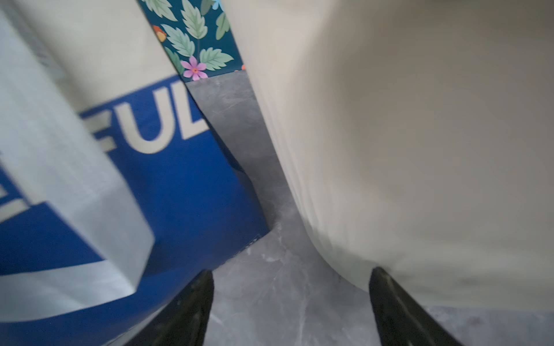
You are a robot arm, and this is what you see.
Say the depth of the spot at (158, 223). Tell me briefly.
Roughly 13.3 centimetres from the viewpoint.

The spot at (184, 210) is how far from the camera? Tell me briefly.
The camera is 13.8 centimetres from the spot at (184, 210).

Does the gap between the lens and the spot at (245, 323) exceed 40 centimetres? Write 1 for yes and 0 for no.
0

